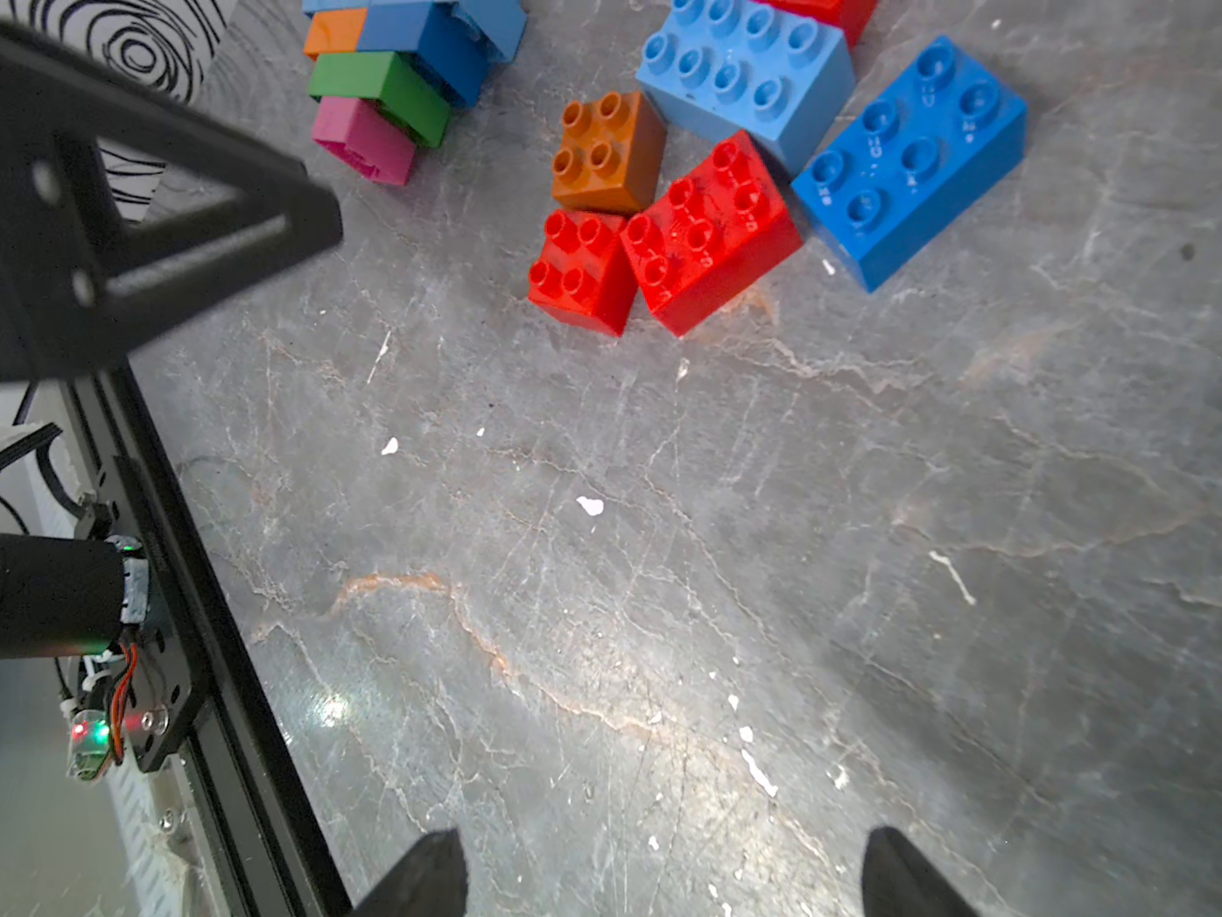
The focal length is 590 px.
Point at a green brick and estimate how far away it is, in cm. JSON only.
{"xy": [363, 74], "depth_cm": 25.8}
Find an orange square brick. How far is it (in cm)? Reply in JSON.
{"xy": [608, 158], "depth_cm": 19.3}
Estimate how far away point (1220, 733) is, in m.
0.123
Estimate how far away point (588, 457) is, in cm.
21.2
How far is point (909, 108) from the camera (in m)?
0.151
